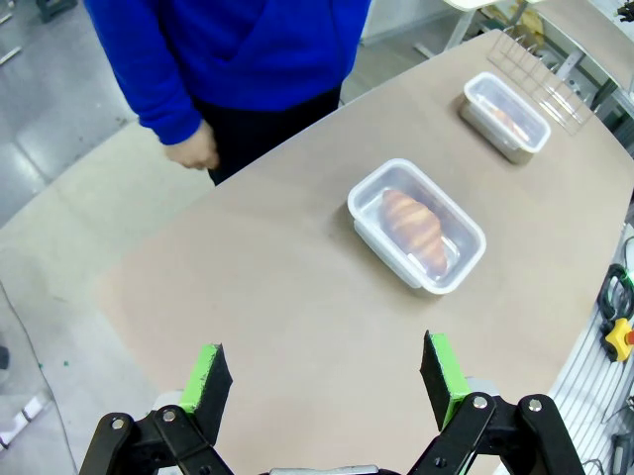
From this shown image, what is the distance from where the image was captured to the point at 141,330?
16.86 inches

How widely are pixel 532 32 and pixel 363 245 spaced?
10.540ft

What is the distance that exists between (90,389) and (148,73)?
4.220 feet

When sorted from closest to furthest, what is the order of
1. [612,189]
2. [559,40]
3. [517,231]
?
[517,231] → [612,189] → [559,40]

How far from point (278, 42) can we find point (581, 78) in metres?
3.133

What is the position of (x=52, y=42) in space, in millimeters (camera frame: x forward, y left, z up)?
(1851, 1982, 1506)

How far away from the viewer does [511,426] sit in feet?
0.276

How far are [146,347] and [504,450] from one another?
17.46 inches

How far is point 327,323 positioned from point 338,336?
0.023 meters

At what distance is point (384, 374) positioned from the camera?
1.475 ft

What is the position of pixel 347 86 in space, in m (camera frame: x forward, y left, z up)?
(1.865, -0.164, 0.868)

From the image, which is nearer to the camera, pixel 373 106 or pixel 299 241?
pixel 299 241

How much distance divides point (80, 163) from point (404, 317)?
1735mm

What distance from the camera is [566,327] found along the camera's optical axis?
512 mm

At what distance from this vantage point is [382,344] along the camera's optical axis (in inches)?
18.30

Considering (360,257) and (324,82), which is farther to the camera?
(324,82)

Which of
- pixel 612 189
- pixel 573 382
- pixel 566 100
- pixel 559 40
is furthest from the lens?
pixel 559 40

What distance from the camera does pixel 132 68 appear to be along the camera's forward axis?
399 millimetres

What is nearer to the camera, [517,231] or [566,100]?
[517,231]

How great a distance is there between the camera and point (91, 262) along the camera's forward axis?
133.8cm

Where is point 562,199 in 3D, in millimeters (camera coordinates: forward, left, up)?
(619, -504, 90)

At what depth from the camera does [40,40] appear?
1.856m

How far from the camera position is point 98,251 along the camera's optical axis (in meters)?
1.361
